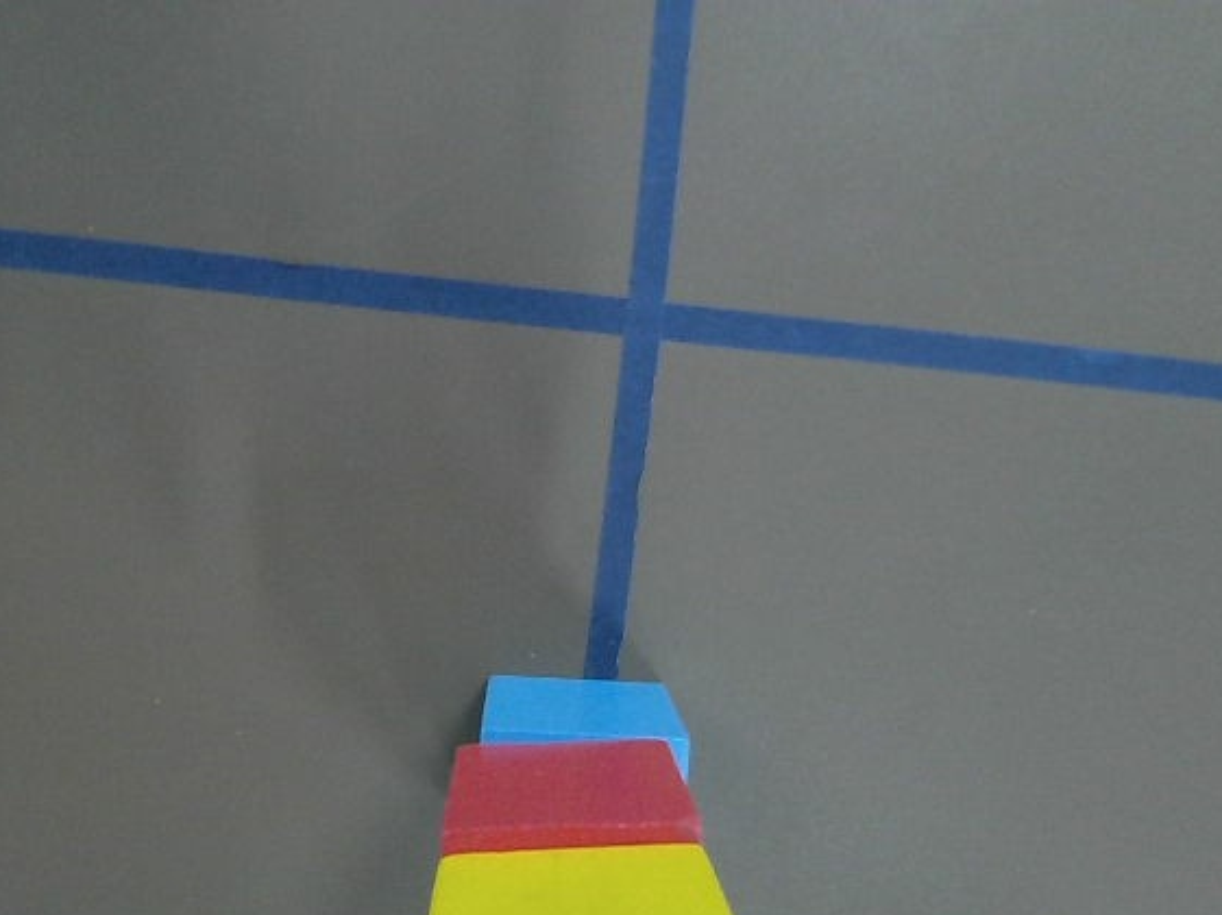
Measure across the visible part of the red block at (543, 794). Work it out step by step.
Actual size ≈ 4.7 cm
Opposite edges: (449, 799), (686, 788)
Apparent size = √((686 - 449)² + (799 - 788)²) = 237 px
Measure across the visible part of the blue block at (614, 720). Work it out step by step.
Actual size ≈ 5.3 cm
Opposite edges: (487, 698), (687, 733)
Apparent size = √((687 - 487)² + (733 - 698)²) = 203 px
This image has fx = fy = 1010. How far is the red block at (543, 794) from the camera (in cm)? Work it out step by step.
Distance from the camera = focal length · actual size / apparent size = 1010 · 4.7 / 237 = 20.0 cm
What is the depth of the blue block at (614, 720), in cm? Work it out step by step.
Distance from the camera = focal length · actual size / apparent size = 1010 · 5.3 / 203 = 26.4 cm
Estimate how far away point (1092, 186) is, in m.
0.270
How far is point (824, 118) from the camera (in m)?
0.264
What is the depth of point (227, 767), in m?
0.273
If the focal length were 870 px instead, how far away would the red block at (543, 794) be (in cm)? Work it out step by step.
Distance from the camera = focal length · actual size / apparent size = 870 · 4.7 / 237 = 17.3 cm
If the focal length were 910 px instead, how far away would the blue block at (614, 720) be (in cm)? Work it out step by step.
Distance from the camera = focal length · actual size / apparent size = 910 · 5.3 / 203 = 23.8 cm
